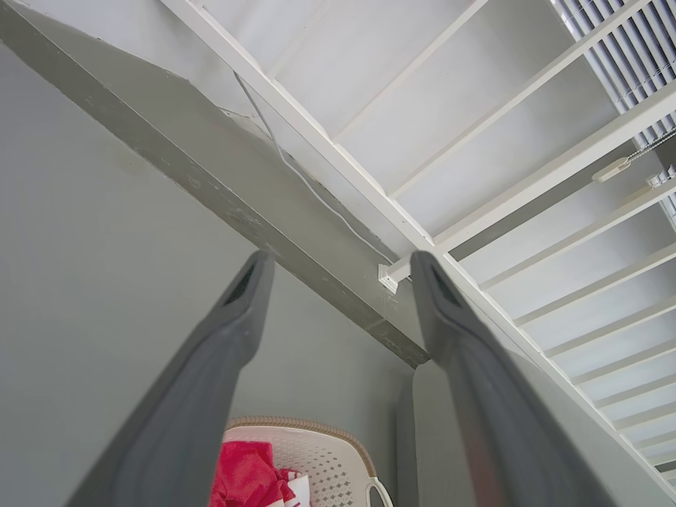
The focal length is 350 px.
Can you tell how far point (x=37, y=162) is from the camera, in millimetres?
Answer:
515
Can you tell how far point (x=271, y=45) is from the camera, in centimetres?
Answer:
82.4
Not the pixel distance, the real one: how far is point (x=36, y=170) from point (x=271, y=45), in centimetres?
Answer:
58.9
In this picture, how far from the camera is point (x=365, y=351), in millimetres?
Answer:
869
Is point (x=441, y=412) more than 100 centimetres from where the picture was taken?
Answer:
no
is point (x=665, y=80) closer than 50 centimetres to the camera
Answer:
no
